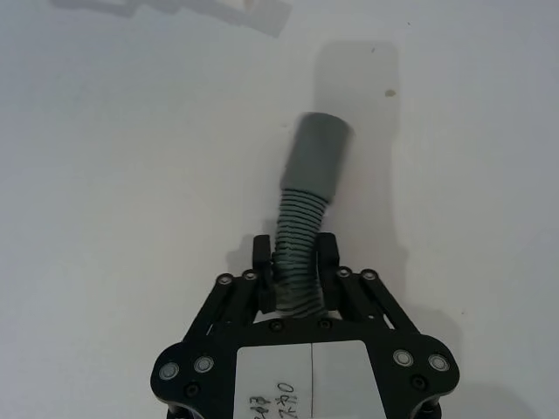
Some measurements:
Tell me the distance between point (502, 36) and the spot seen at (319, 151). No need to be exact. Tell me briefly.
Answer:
Just about 11 cm.
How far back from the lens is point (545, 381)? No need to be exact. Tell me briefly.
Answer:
Close to 14 cm.
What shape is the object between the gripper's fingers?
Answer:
It is a long tube shape, with a ribbed section and a smooth, wider end.
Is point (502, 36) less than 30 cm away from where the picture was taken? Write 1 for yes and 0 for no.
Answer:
1
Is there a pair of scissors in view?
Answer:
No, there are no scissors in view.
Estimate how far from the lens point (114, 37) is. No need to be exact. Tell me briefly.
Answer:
19 cm, roughly.
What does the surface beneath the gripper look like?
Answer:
It is a plain, pale surface with a few small specks on it.
